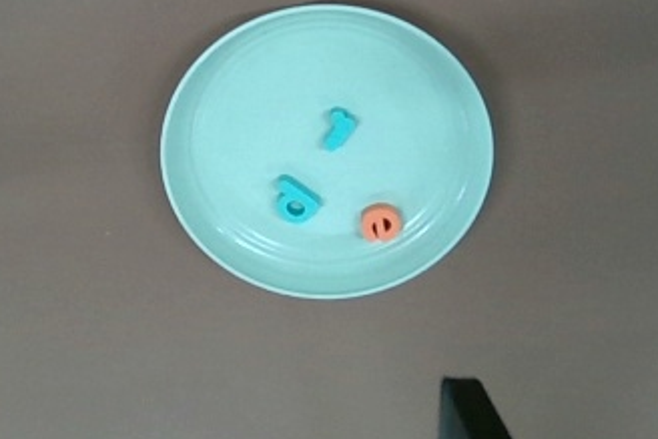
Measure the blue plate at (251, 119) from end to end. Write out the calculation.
True size ≈ 19.7 cm
Opposite edges: (161, 151), (492, 151)
Size in the image = 492 − 161 = 331 px
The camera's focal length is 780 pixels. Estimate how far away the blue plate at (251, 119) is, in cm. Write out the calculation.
Distance from the camera = focal length × true size ÷ size in the image = 780 × 19.7 ÷ 331 = 46.4 cm
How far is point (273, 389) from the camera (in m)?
0.576
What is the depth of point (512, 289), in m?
0.524
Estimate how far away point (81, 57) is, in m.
0.474
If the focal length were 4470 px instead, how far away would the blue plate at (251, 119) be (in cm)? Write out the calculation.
Distance from the camera = focal length × true size ÷ size in the image = 4470 × 19.7 ÷ 331 = 266.0 cm
